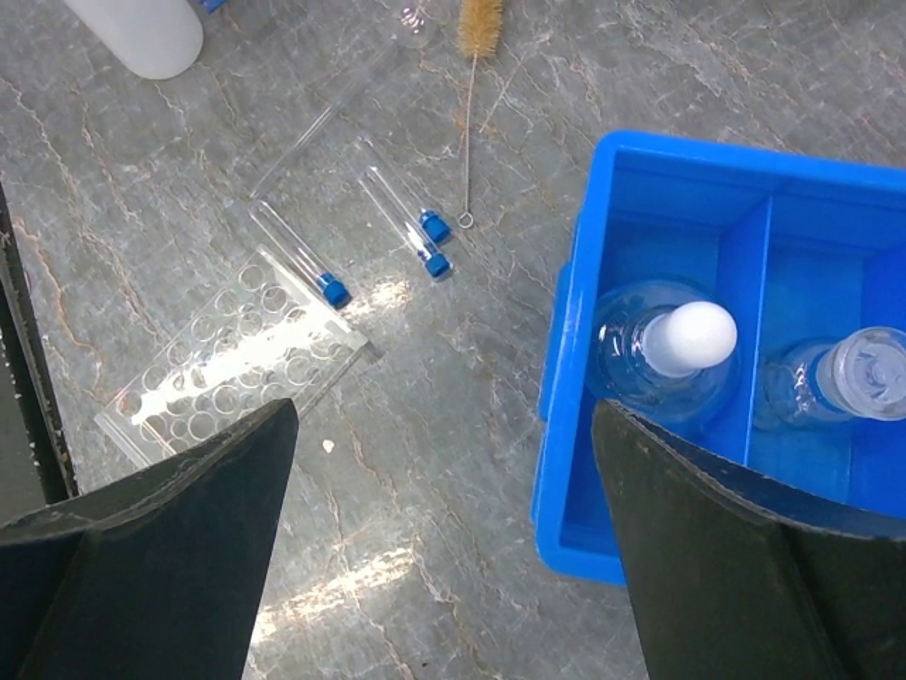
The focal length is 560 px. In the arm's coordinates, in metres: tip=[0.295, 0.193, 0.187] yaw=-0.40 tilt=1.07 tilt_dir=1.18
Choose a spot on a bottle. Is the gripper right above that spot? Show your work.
Bottle: pixel (823, 383)
Spot straight below the gripper: (456, 439)
Gap right in the picture ≈ 0.158 m
Gap up in the picture ≈ 0.019 m
Picture right, in the arm's axes = (cos(yaw), sin(yaw)) = (cos(-0.40), sin(-0.40)) = (0.921, -0.389)
Picture up, in the arm's axes = (-sin(yaw), cos(yaw)) = (0.389, 0.921)
Move = gap right × picture right + gap up × picture up = 0.158 × (0.921, -0.389) + 0.019 × (0.389, 0.921) = (0.153, -0.044) m
New position = tip + move = (0.295, 0.193) + (0.153, -0.044) = (0.448, 0.149) m
Distance to move = √(0.153² + (-0.044)²) = 0.159 m
Lined up (within 0.02 m)? 0.159 ≥ 0.02, so no
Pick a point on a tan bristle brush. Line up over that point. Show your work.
Tan bristle brush: pixel (473, 43)
Spot straight below the gripper: (456, 439)
Gap right in the picture ≈ 0.015 m
Gap up in the picture ≈ 0.245 m
Picture right, in the arm's axes = (cos(yaw), sin(yaw)) = (cos(-0.40), sin(-0.40)) = (0.921, -0.389)
Picture up, in the arm's axes = (-sin(yaw), cos(yaw)) = (0.389, 0.921)
Move = gap right × picture right + gap up × picture up = 0.015 × (0.921, -0.389) + 0.245 × (0.389, 0.921) = (0.109, 0.220) m
New position = tip + move = (0.295, 0.193) + (0.109, 0.220) = (0.404, 0.413) m
Distance to move = √(0.109² + 0.220²) = 0.246 m
Lined up already (within 0.02 m)? 0.246 ≥ 0.02, so no
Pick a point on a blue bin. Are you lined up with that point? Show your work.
Blue bin: pixel (794, 240)
Spot straight below the gripper: (456, 439)
Gap right in the picture ≈ 0.193 m
Gap up in the picture ≈ 0.106 m
Picture right, in the arm's axes = (cos(yaw), sin(yaw)) = (cos(-0.40), sin(-0.40)) = (0.921, -0.389)
Picture up, in the arm's axes = (-sin(yaw), cos(yaw)) = (0.389, 0.921)
Move = gap right × picture right + gap up × picture up = 0.193 × (0.921, -0.389) + 0.106 × (0.389, 0.921) = (0.219, 0.023) m
New position = tip + move = (0.295, 0.193) + (0.219, 0.023) = (0.514, 0.216) m
Distance to move = √(0.219² + 0.023²) = 0.220 m
Lined up (within 0.02 m)? 0.220 ≥ 0.02, so no
